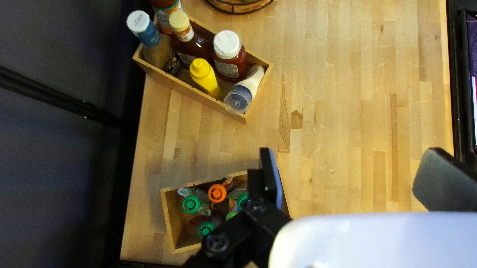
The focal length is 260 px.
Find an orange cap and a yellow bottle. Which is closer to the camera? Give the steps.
Orange cap: at (217, 192), depth ≈ 45.8 cm
Yellow bottle: at (202, 74), depth ≈ 52.3 cm
Compare the depths: 45.8 < 52.3
Closer: orange cap
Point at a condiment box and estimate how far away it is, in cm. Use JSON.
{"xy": [181, 84], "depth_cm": 57.2}
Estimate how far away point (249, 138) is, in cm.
64.3
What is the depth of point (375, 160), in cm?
61.8
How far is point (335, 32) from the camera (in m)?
0.676
